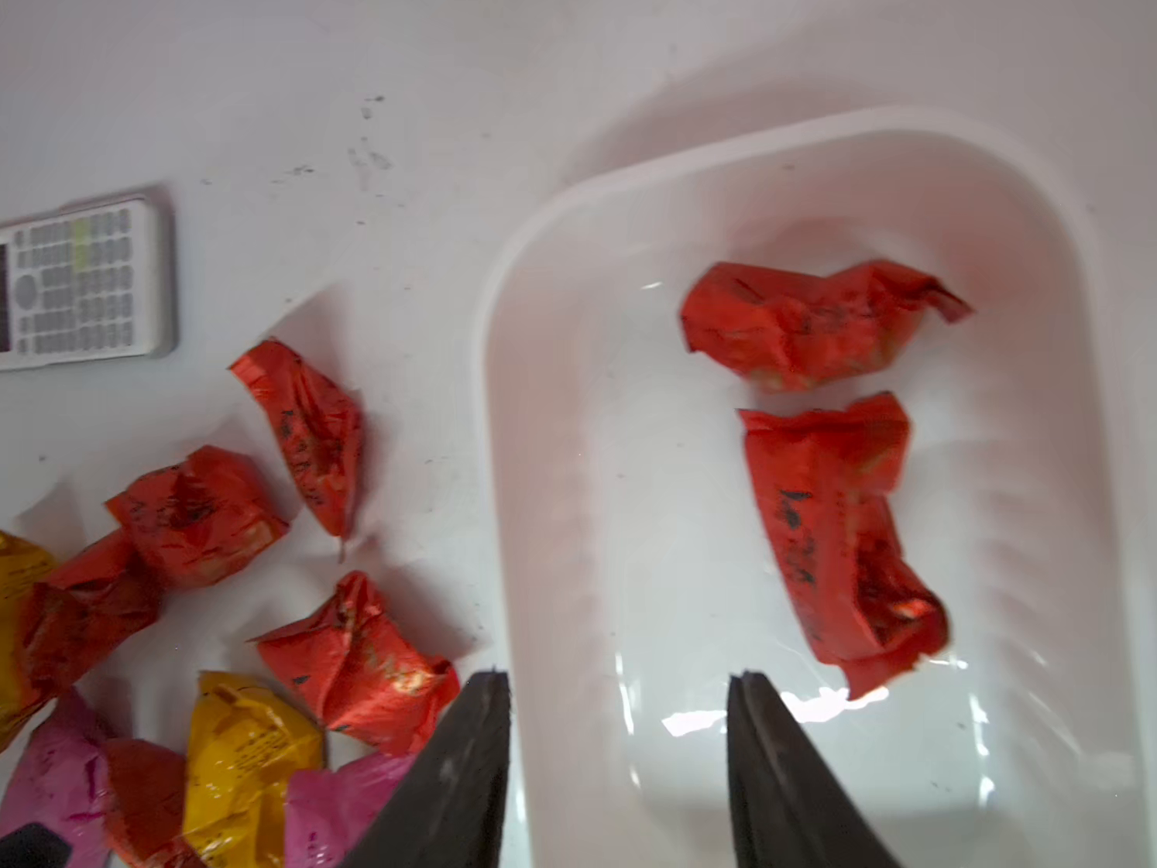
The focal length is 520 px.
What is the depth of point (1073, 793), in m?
0.176
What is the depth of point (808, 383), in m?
0.176
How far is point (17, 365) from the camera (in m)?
0.310
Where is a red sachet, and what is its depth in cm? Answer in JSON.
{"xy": [825, 461], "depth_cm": 16.9}
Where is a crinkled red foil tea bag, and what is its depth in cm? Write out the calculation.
Location: (375, 690)
Edges: (316, 715), (400, 635)
Size in pixels = √((400 − 316)² + (715 − 635)²) = 116 px
Physical size ≈ 4.6 cm
Distance = focal length × physical size ÷ size in pixels = 520 × 4.6 ÷ 116 = 20.6 cm
